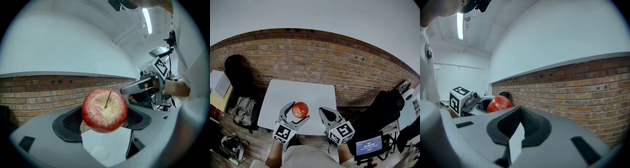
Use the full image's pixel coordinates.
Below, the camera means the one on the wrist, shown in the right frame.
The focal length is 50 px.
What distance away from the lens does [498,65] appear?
4.035ft

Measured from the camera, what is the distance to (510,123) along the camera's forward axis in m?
0.077

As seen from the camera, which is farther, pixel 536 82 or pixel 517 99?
pixel 517 99

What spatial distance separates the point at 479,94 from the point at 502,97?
2.545m

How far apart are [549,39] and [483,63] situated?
2.775 meters

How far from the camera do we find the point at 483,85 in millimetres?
2018

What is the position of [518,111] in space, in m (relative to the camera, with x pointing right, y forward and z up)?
(-0.013, 0.103, -0.056)

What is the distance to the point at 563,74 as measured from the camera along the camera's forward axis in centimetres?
44.3

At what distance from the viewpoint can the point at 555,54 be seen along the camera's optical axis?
1.210 feet

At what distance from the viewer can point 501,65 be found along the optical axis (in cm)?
110.6

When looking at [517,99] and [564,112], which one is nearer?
[564,112]

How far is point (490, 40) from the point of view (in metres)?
1.497

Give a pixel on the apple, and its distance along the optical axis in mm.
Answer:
(498, 103), 132 mm

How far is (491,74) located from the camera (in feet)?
5.710

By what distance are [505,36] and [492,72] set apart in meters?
1.260

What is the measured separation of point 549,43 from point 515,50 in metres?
0.558

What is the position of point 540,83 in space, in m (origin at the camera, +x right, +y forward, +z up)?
(0.182, 0.622, 0.003)

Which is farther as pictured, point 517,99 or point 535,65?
point 517,99
